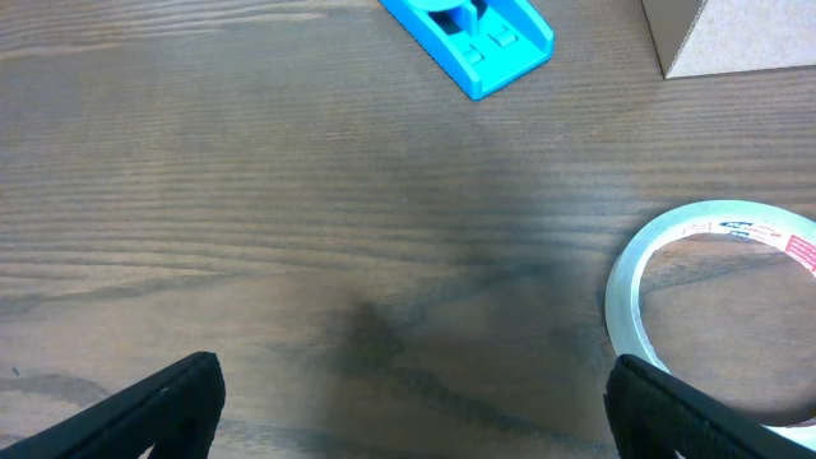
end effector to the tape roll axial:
7.7 cm.
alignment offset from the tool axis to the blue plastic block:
Right by 4.3 cm, up by 6.7 cm.
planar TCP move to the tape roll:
Right by 13.7 cm, up by 0.4 cm.
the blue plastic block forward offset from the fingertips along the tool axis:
18.0 cm.
